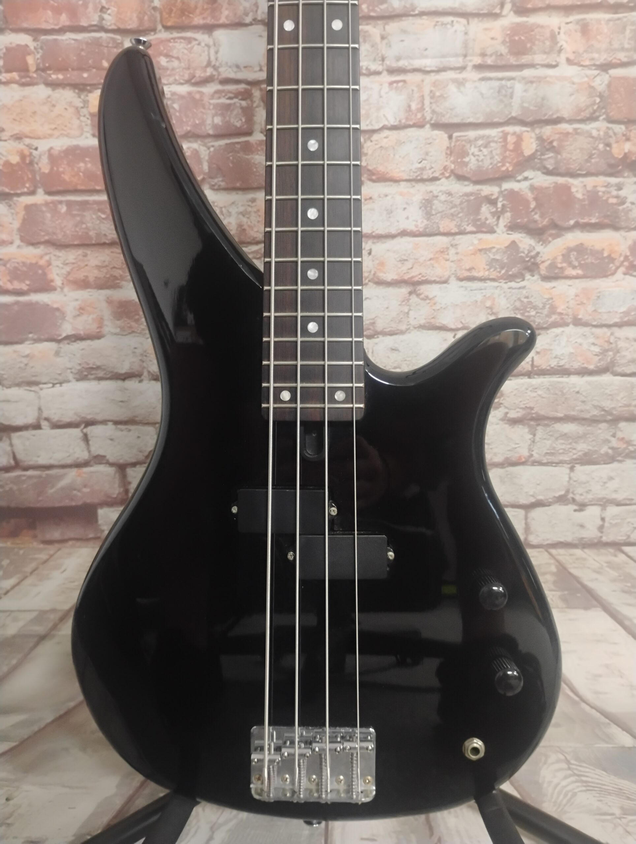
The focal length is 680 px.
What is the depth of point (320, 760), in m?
0.43
